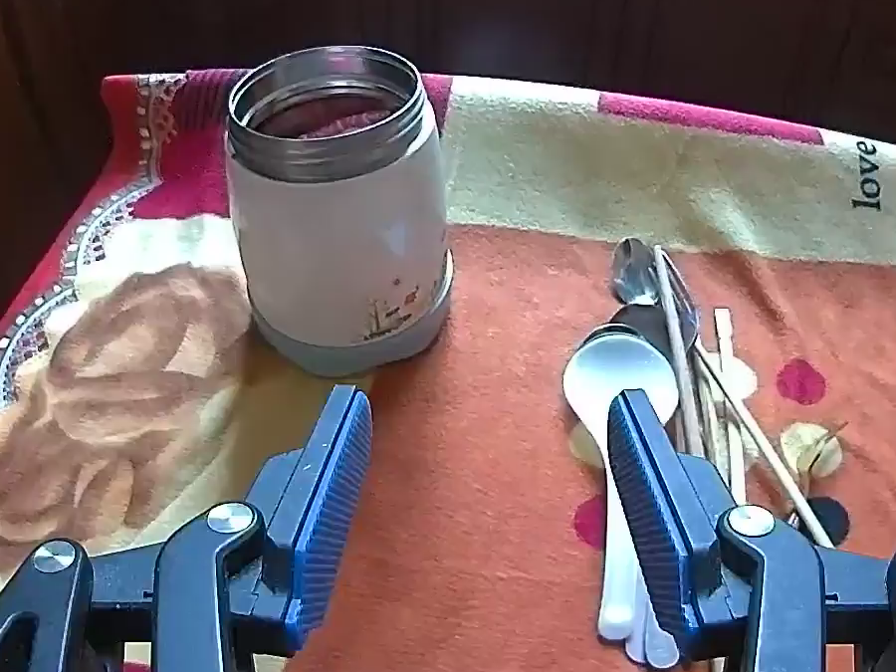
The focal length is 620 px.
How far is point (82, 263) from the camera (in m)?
0.337
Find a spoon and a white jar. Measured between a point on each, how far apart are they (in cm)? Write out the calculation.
Spoon: at (618, 360), depth ≈ 28.8 cm
White jar: at (336, 166), depth ≈ 21.7 cm
Offset across the image ≈ 14.4 cm
Depth offset = 28.8 − 21.7 = 7.1 cm
Distance = √(offset across the image² + depth offset²) = √(14.4² + 7.1²) = 16.1 cm
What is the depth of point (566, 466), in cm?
26.1
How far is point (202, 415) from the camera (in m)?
0.264
